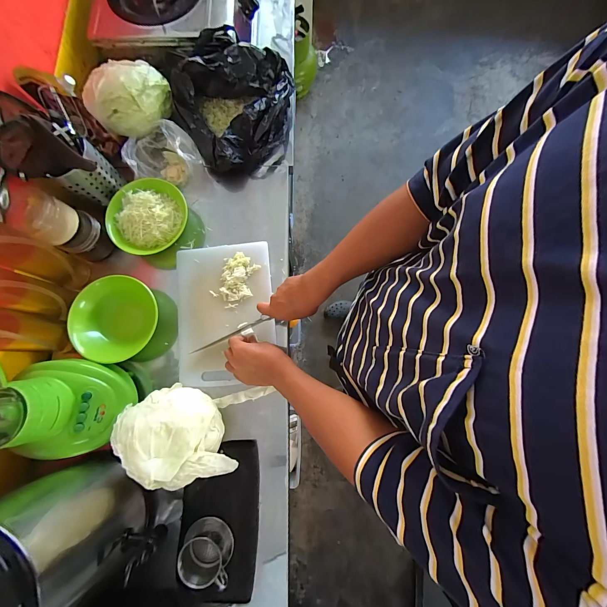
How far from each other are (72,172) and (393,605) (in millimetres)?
1814

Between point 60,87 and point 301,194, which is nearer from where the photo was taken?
point 60,87

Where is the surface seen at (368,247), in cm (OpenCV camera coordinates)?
(9.6, -8.3, 42.2)

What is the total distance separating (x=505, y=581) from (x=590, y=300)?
17.7 cm

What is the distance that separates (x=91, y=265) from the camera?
2.119 ft

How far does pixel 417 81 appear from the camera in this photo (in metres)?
1.605

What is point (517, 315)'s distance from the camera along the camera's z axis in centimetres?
19.2

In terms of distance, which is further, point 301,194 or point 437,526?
point 301,194

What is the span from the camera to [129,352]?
1.890 feet

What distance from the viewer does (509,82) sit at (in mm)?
1610

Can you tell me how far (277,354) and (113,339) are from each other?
339mm

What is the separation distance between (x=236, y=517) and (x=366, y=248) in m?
0.558

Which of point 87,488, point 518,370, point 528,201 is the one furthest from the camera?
point 87,488

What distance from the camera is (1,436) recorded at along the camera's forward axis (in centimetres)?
41.9

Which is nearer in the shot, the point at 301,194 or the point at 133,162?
the point at 133,162

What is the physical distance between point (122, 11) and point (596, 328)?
3.210 ft

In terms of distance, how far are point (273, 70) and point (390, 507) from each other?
0.859 meters

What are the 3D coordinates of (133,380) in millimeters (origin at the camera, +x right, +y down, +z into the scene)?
(-356, 161, 597)

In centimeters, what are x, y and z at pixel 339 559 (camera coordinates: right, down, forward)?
(15.7, 110.1, 122.7)

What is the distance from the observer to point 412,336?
290 mm

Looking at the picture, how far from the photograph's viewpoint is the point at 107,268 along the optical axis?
0.667m

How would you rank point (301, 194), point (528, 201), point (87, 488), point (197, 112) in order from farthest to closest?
point (301, 194) > point (197, 112) > point (87, 488) > point (528, 201)

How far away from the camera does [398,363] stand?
0.304 metres
